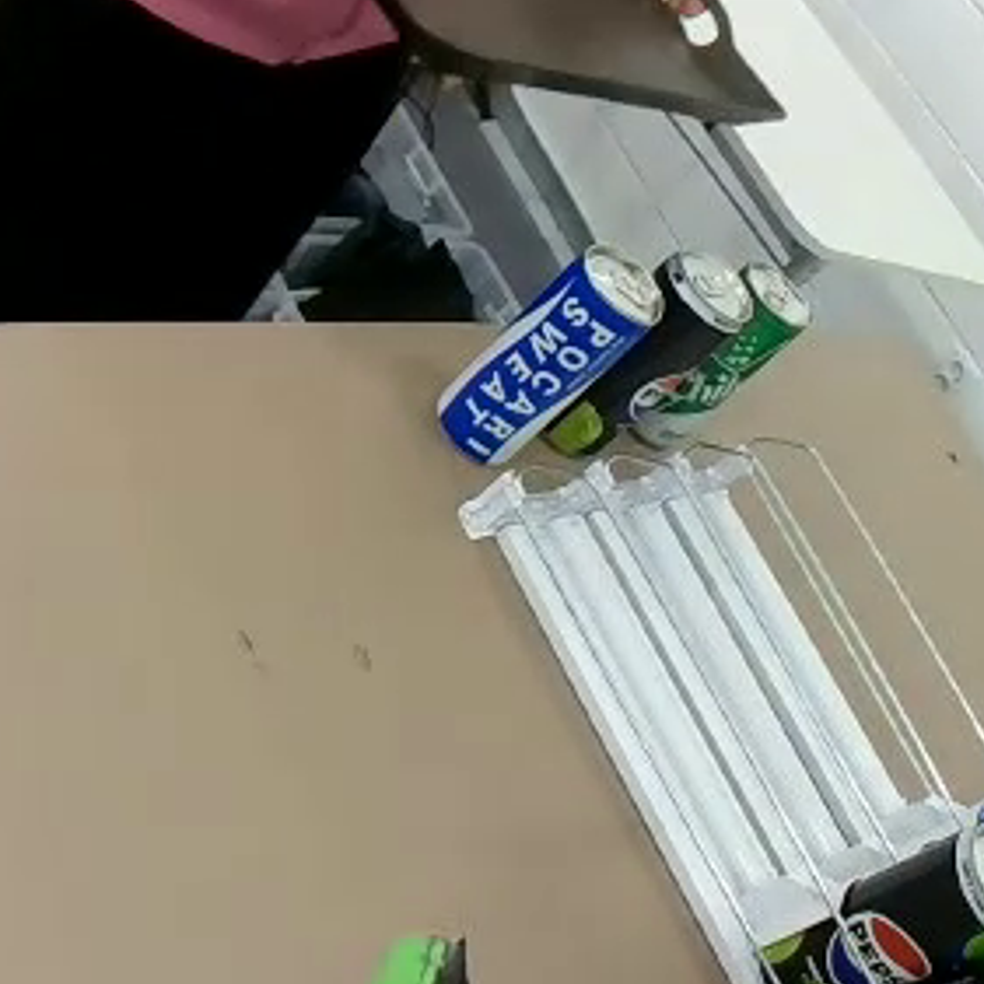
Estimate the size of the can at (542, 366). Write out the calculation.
Physical span ≈ 13.8 cm
Edges: (460, 449), (643, 266)
Apparent span = √((643 − 460)² + (449 − 266)²) = 259 px
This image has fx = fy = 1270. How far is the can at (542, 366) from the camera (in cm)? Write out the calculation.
Distance = focal length × physical span / apparent span = 1270 × 13.8 / 259 = 67.7 cm
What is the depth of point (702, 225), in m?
2.471
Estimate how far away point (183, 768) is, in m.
0.466
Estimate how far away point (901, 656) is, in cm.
87.9
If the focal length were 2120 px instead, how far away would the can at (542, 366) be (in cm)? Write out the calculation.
Distance = focal length × physical span / apparent span = 2120 × 13.8 / 259 = 113.0 cm
